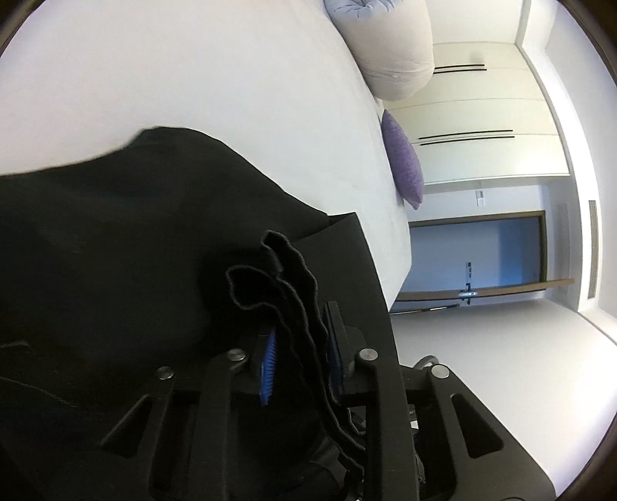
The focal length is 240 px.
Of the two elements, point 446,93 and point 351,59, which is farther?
point 446,93

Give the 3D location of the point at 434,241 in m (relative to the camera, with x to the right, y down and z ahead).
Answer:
(1.668, -0.097, 2.722)

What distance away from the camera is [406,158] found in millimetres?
911

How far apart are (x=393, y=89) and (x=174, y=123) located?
1.04 meters

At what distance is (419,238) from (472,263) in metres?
0.80

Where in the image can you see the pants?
(278, 278)

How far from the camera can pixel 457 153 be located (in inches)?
87.96

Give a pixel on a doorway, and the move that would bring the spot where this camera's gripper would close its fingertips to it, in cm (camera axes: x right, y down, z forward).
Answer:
[478,258], offset (222.3, 9.3, 231.6)

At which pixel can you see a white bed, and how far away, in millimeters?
(193,77), 153 millimeters

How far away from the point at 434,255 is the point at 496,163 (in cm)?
146.6

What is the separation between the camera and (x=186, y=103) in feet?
0.49

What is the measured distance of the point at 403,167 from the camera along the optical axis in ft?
2.99

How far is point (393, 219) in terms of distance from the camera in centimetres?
88.0

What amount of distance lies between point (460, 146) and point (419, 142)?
52.3cm

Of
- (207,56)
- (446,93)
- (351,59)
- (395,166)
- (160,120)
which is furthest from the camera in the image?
(446,93)

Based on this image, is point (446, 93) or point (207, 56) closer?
point (207, 56)

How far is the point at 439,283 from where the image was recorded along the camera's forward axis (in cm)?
274.7

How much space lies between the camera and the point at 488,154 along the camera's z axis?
205.2 centimetres

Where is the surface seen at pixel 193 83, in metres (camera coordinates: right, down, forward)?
(-0.094, -0.141, 0.153)

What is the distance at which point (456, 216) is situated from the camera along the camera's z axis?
2.48 m
